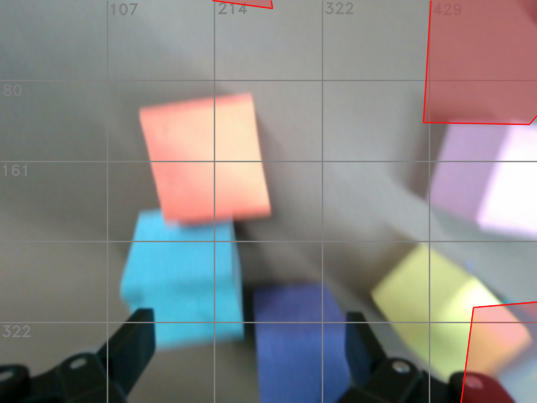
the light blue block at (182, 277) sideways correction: Left: 0.039 meters.
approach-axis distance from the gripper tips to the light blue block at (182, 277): 0.018 meters.
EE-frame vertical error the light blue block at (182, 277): Up: 0.021 meters.
